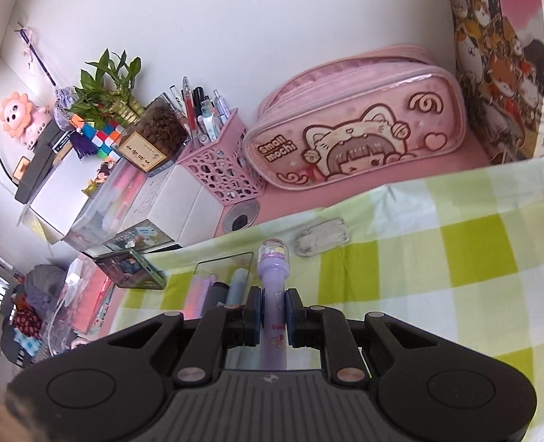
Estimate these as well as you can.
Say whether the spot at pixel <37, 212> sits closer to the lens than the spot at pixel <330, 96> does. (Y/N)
N
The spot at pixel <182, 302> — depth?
around 12.3 inches
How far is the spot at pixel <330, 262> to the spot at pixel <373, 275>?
around 1.7 inches
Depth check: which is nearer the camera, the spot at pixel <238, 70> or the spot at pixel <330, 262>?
the spot at pixel <330, 262>
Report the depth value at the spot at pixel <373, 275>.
around 8.1 inches
